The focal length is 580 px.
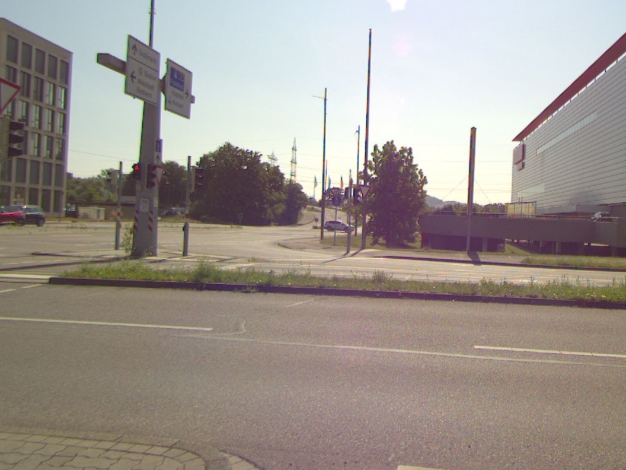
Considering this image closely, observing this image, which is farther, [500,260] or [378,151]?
[378,151]

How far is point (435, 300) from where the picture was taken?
31.4ft

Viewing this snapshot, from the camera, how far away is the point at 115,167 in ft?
81.6

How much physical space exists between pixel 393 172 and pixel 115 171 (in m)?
23.6

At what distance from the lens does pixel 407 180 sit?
45.7 m

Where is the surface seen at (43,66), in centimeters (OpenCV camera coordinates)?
(-3564, -2184, 8263)

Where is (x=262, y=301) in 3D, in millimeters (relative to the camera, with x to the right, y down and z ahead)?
(-744, 990, 9309)

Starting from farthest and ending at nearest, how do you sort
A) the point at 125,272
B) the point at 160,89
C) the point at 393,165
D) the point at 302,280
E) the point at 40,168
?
the point at 40,168 > the point at 393,165 > the point at 160,89 > the point at 125,272 > the point at 302,280

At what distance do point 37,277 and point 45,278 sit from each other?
0.49 metres

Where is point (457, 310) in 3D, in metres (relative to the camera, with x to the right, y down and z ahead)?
(2.20, 1.09, 8.67)

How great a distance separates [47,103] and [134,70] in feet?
237

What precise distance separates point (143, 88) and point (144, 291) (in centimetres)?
1138

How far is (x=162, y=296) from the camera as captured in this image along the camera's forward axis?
991 centimetres

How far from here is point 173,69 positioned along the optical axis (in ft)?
71.7

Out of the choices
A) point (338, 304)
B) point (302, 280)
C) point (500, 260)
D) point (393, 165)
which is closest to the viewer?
point (338, 304)

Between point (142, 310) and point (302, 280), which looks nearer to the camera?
point (142, 310)

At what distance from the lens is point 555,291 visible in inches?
385

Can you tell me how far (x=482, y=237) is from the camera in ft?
125

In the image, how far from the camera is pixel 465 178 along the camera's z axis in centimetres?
2825

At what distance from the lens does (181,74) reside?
885 inches

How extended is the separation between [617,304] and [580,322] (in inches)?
78.5

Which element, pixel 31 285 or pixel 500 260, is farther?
pixel 500 260

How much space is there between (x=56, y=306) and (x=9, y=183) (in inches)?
3036
